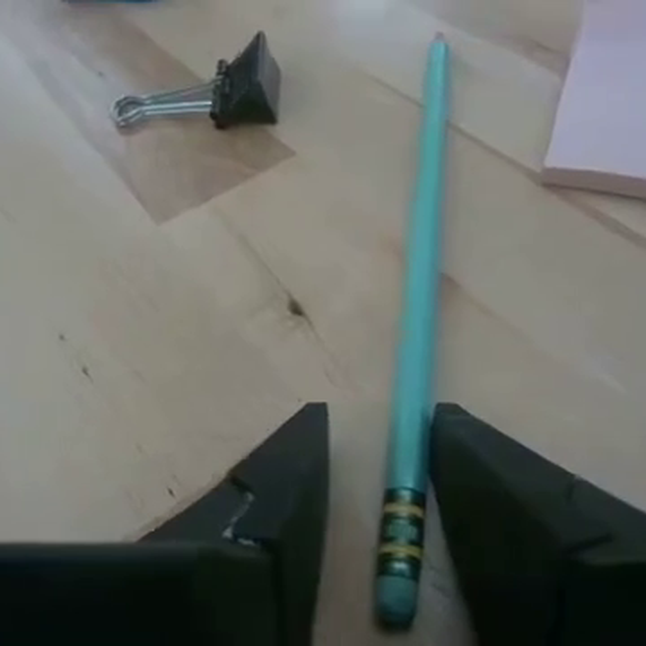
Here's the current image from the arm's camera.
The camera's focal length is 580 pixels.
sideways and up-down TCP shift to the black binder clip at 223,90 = 3.7 cm left, 6.0 cm up.
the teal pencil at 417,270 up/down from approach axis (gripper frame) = 2.8 cm up.
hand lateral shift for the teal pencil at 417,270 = 0.6 cm right.
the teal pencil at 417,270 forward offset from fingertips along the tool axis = 0.8 cm.
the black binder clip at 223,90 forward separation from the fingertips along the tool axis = 6.0 cm.
